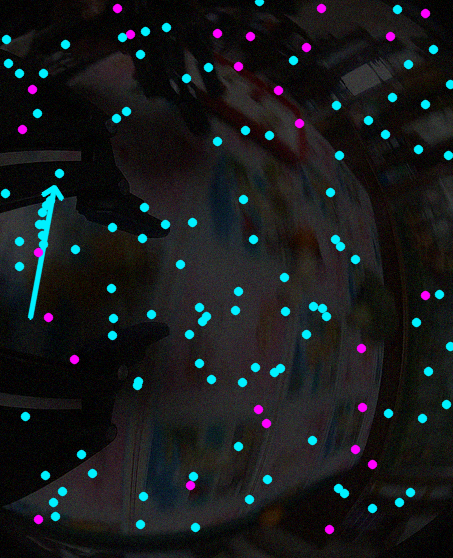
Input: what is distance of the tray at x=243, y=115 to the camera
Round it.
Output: roughly 22 centimeters
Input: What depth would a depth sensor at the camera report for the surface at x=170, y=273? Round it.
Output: roughly 17 centimeters
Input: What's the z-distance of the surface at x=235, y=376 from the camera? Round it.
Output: roughly 18 centimeters
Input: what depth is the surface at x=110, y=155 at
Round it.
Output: roughly 7 centimeters
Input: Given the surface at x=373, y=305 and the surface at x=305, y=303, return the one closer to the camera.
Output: the surface at x=305, y=303
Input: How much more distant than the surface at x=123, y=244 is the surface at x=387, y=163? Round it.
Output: roughly 86 centimeters
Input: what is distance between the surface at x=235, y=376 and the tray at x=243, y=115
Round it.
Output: roughly 30 centimeters
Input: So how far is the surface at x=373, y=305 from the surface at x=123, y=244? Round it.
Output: roughly 37 centimeters
